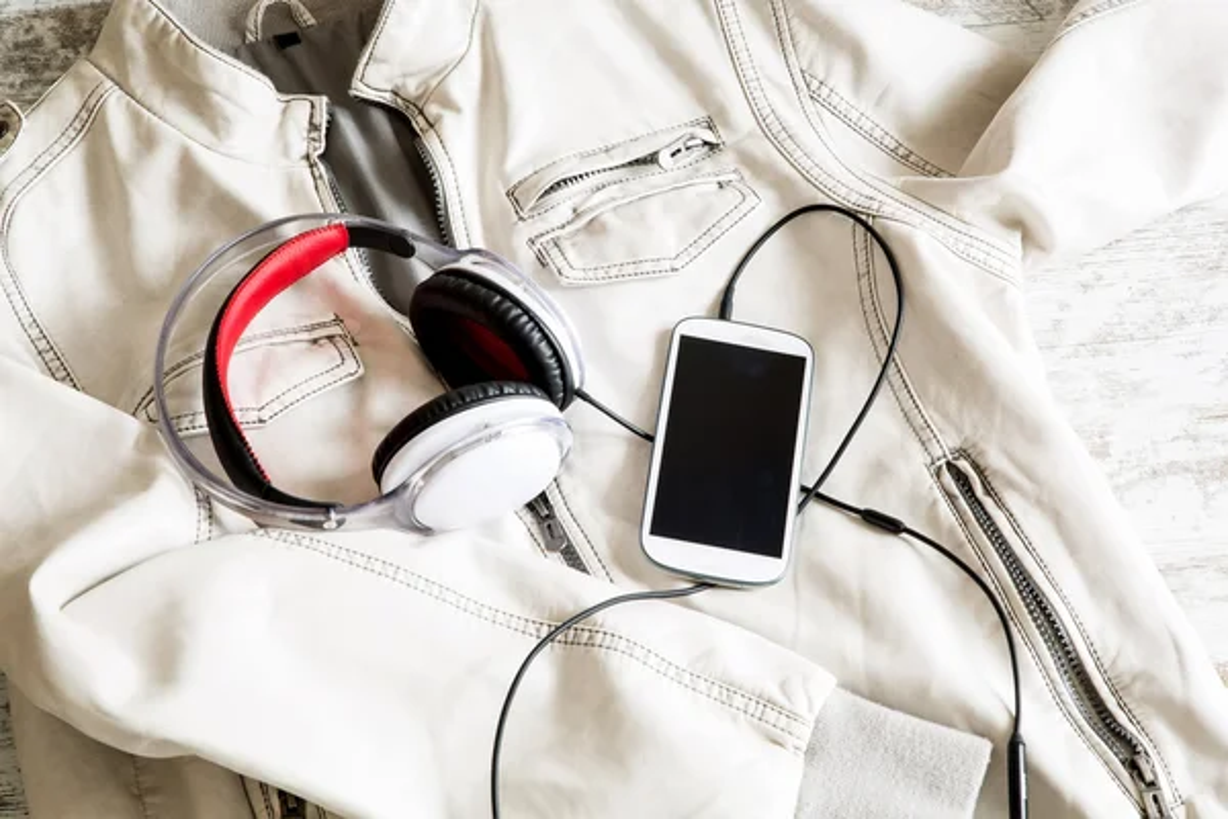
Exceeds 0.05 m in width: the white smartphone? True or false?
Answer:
True
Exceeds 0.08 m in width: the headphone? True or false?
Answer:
True
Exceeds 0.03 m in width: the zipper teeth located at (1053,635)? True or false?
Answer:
False
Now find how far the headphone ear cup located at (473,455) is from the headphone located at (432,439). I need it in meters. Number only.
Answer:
0.021
